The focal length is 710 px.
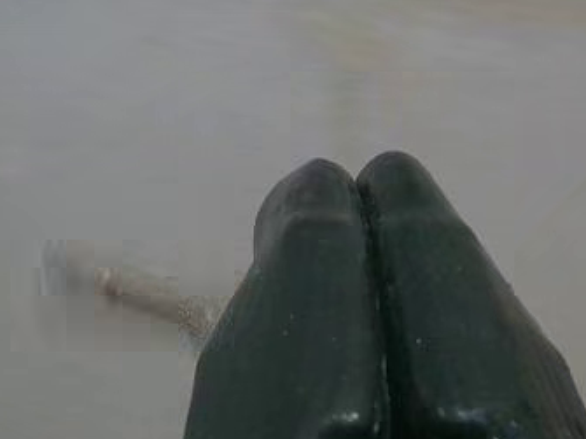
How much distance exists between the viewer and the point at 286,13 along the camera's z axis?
314mm

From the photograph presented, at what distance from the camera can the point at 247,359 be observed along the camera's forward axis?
0.063 m

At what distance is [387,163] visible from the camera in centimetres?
9.5

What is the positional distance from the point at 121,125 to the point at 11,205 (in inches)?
3.80

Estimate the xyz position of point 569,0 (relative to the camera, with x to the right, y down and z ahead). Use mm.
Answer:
(115, -91, 284)

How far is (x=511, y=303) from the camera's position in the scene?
0.070 meters

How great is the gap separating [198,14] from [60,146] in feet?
0.383

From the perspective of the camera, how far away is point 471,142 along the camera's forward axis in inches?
12.87

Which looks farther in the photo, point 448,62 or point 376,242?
point 448,62

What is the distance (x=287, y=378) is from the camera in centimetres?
6.0

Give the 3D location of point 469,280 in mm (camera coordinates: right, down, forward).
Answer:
(17, 6, 69)

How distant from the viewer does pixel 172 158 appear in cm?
37.2

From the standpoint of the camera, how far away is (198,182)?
376 mm

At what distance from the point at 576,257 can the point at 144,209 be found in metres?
0.227

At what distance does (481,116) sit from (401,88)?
39 mm

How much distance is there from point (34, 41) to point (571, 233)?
0.935 ft

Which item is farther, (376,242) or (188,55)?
(188,55)

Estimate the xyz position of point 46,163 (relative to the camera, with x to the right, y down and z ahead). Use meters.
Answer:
(-0.139, -0.032, 0.393)

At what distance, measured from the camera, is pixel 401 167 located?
92mm

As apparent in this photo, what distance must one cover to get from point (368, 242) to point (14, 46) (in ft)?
1.095
